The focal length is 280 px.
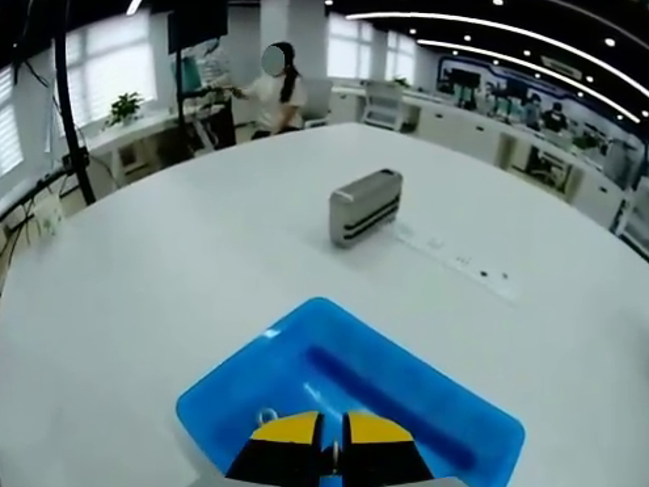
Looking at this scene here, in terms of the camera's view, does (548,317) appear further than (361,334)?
Yes

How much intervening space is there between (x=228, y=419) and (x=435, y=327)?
0.189 m

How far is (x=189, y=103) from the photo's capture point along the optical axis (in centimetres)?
191.9

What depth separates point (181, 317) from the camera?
23.2cm

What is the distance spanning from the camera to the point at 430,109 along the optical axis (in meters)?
2.230

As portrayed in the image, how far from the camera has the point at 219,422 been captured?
0.462 feet

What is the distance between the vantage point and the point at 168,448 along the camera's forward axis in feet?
0.430

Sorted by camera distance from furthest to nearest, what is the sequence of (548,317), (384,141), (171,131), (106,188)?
(171,131)
(106,188)
(384,141)
(548,317)

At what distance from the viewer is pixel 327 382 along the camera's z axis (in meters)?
0.184

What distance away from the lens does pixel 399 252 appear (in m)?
0.320

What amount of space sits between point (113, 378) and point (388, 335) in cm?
25.0

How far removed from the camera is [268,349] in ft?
0.531

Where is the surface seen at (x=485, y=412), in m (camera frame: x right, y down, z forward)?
(0.094, 0.094, 0.118)

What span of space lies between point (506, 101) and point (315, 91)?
4.081 meters

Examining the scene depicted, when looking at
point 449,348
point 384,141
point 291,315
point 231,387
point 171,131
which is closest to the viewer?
point 231,387

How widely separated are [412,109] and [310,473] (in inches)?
118.95

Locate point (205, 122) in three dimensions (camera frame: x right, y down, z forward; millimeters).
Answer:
(-956, -1005, 1956)

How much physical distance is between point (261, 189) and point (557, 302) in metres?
0.477

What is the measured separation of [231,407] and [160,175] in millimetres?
589

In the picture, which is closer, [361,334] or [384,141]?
[361,334]

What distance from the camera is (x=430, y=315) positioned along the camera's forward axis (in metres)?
0.240

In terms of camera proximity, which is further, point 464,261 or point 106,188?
point 106,188

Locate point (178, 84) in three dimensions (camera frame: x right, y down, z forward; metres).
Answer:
(-0.871, -0.996, 1.318)
